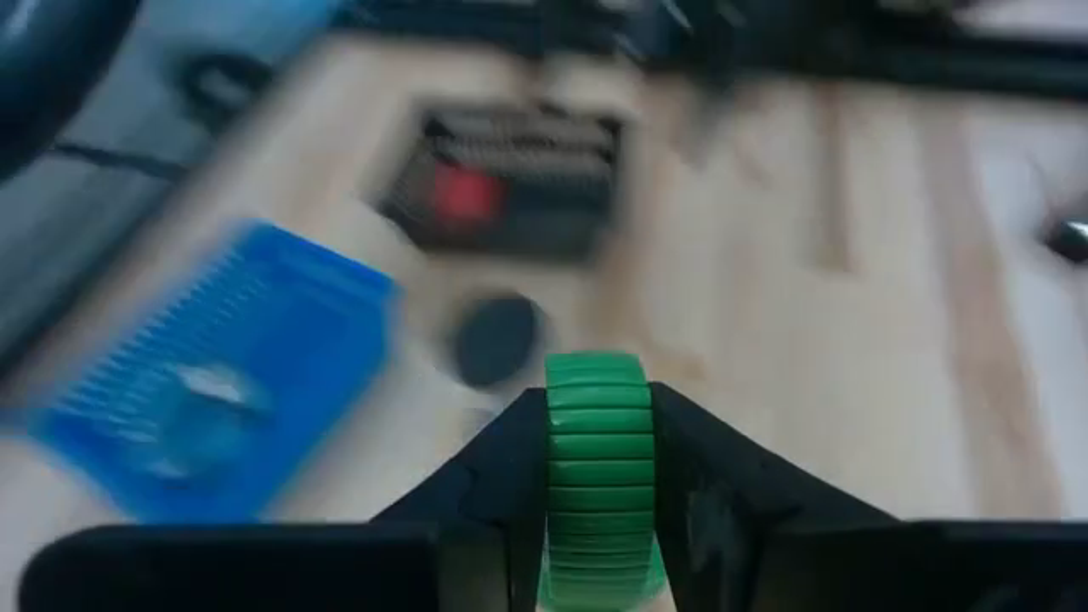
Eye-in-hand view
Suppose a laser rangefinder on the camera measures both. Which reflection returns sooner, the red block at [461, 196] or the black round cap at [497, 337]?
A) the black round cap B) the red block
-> A)
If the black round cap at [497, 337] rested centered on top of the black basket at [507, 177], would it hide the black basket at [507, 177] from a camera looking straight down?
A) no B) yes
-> A)
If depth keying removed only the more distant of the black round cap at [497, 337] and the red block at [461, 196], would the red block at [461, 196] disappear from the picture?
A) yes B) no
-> A)
